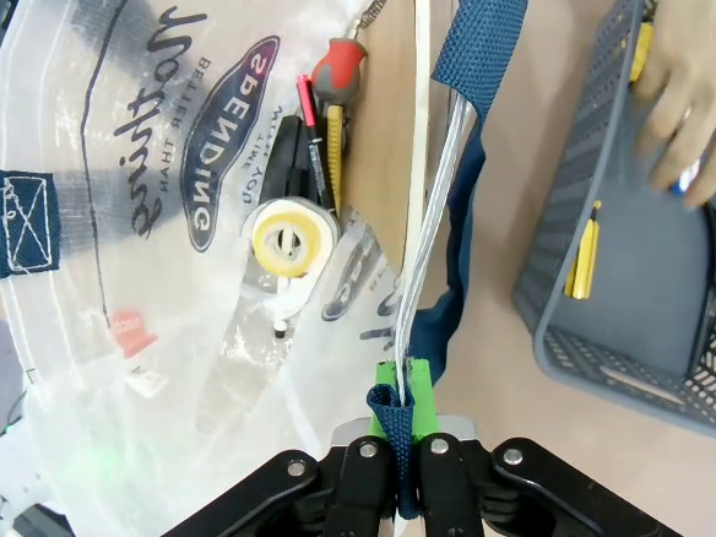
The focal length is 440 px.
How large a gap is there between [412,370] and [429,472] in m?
0.04

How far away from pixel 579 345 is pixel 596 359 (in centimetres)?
2.9

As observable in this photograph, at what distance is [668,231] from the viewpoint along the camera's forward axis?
1.087 ft

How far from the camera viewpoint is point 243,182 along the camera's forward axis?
0.32 metres

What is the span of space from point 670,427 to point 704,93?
13.24 inches

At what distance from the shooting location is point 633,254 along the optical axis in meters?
0.34

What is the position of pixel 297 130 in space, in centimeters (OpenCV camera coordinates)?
(-4.1, -9.4, 28.8)

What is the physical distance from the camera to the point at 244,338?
0.34 meters

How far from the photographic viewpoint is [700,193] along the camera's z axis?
243 mm

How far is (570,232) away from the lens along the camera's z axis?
9.53 inches

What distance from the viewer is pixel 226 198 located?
0.32 metres

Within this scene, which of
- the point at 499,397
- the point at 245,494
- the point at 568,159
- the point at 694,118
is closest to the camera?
the point at 245,494

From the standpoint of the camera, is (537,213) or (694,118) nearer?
(694,118)

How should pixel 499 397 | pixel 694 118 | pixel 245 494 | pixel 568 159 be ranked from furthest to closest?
pixel 499 397, pixel 568 159, pixel 694 118, pixel 245 494

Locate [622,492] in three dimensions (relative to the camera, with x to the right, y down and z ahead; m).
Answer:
(0.285, 0.240, 0.371)

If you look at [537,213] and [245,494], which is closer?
[245,494]

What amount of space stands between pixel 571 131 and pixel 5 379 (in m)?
0.68

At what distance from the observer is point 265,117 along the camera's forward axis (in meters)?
0.31

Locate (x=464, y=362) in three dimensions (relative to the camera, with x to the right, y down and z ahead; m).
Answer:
(0.091, 0.081, 0.367)

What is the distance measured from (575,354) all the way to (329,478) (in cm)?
25.2

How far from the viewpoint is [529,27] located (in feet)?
1.05

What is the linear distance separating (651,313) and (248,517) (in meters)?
0.40

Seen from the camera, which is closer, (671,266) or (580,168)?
(580,168)
